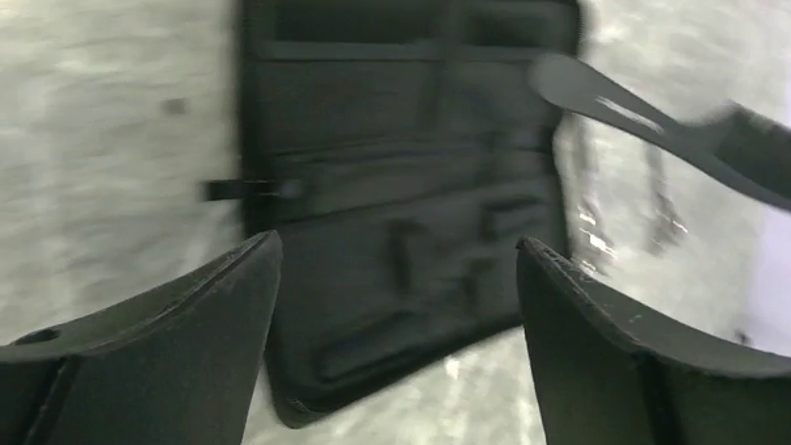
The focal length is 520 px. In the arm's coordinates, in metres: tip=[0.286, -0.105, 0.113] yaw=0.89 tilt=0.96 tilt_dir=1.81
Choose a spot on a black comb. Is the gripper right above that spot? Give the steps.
Black comb: at (753, 155)
Spot straight below the gripper: (262, 197)
Error right in the picture ≈ 0.180 m
Error up in the picture ≈ 0.018 m
Picture right, in the arm's axes = (cos(yaw), sin(yaw)) = (cos(0.89), sin(0.89)) = (0.629, 0.777)
Picture up, in the arm's axes = (-sin(yaw), cos(yaw)) = (-0.777, 0.629)
Move = error right × picture right + error up × picture up = 0.180 × (0.629, 0.777) + 0.018 × (-0.777, 0.629) = (0.099, 0.151) m
Goal = tip + move = (0.286, -0.105) + (0.099, 0.151) = (0.385, 0.046) m
Length of the move = √(0.099² + 0.151²) = 0.181 m
Lined up (within 0.02 m)? 0.181 ≥ 0.02, so no
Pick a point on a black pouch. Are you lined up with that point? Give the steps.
Black pouch: at (398, 133)
Spot straight below the gripper: (262, 197)
Error right in the picture ≈ 0.072 m
Error up in the picture ≈ 0.024 m
Picture right, in the arm's axes = (cos(yaw), sin(yaw)) = (cos(0.89), sin(0.89)) = (0.629, 0.777)
Picture up, in the arm's axes = (-sin(yaw), cos(yaw)) = (-0.777, 0.629)
Move = error right × picture right + error up × picture up = 0.072 × (0.629, 0.777) + 0.024 × (-0.777, 0.629) = (0.027, 0.071) m
Goal = tip + move = (0.286, -0.105) + (0.027, 0.071) = (0.313, -0.034) m
Length of the move = √(0.027² + 0.071²) = 0.076 m
Lined up (within 0.02 m)? 0.076 ≥ 0.02, so no
